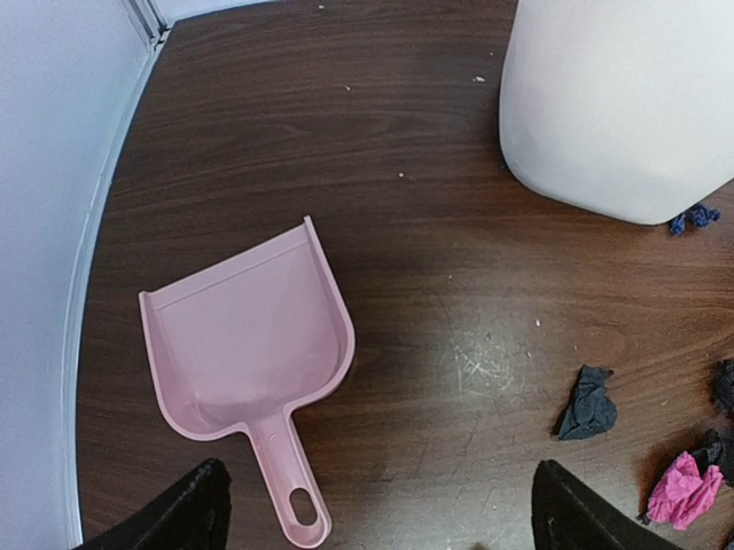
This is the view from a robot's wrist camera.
**Question:** Okay, how far behind the surface at 411,429 does the surface at 257,24 sit, in cm? Answer in JSON.
**Answer:** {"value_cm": 12.9}

